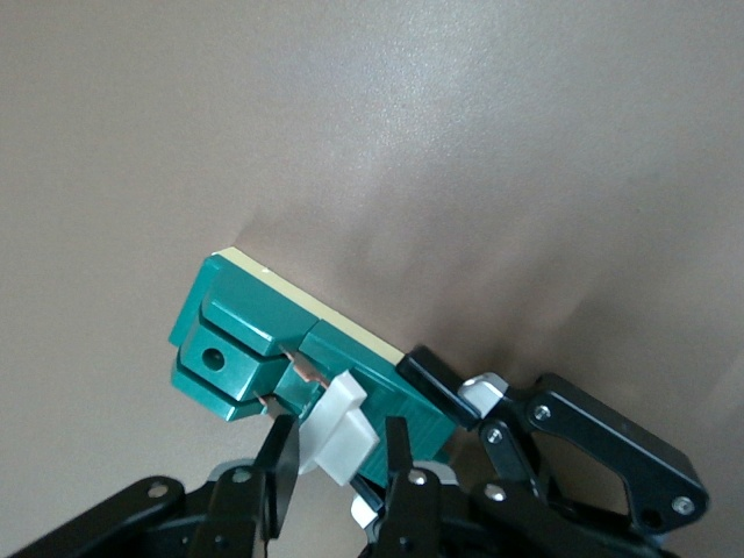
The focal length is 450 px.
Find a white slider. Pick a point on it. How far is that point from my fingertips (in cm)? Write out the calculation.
Where the fingertips would meet: at (345, 444), depth ~ 16.4 cm
White slider: at (337, 424), depth ~ 15.4 cm
Forward = object depth - fingertip depth = 15.4 - 16.4 = -1.0 cm
Right of the fingertips ~ -0.2 cm
Down from the fingertips ~ -1.0 cm
Distance = sqrt(forward**2 + right**2 + down**2) = sqrt((-1.0)**2 + (-0.2)**2 + (-1.0)**2) = 1.4 cm
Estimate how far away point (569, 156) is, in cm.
16.7
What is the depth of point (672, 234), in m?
0.17
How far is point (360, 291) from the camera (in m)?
0.19
